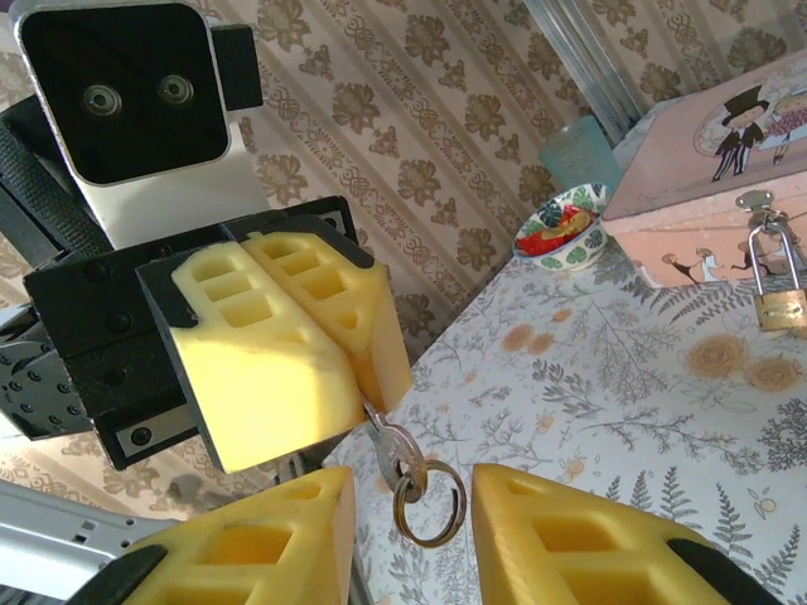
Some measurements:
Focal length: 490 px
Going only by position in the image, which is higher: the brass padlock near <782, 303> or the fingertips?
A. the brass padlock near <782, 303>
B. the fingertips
A
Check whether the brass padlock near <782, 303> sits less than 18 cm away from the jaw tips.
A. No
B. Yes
A
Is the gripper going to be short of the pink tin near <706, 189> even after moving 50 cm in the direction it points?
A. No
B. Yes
A
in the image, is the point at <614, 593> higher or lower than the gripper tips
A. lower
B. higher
A
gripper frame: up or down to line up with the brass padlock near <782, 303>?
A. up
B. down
B
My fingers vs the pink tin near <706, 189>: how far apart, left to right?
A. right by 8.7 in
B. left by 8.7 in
A
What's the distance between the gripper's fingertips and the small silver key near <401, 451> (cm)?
0.9 cm
